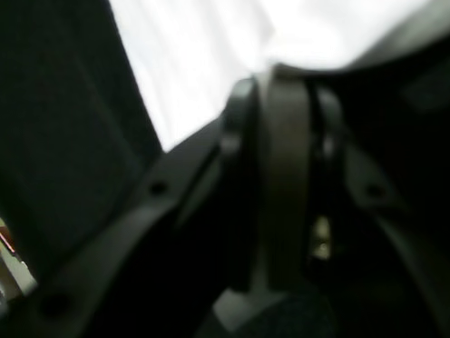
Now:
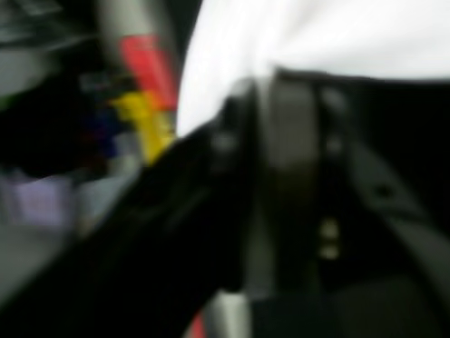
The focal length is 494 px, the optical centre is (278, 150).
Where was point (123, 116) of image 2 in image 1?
out of view
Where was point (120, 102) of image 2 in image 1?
out of view
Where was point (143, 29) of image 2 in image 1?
out of view
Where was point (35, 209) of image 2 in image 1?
out of view
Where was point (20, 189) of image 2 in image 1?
out of view
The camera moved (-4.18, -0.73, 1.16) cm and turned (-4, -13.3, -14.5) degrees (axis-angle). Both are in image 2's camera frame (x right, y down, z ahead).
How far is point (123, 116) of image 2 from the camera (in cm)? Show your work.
In image 1: out of view, so can't triangulate
Estimated depth ≈ 48.8 cm
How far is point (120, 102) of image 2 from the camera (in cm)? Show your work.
In image 1: out of view, so can't triangulate
Estimated depth ≈ 47.8 cm
